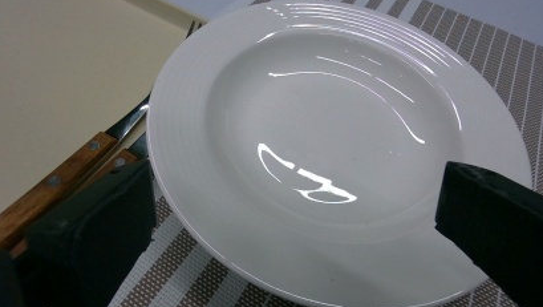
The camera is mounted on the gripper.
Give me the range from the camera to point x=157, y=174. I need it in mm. 133
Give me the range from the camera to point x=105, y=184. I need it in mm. 70
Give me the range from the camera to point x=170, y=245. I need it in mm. 149
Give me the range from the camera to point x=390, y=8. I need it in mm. 287
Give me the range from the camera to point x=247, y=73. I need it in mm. 195
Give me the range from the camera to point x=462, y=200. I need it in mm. 76
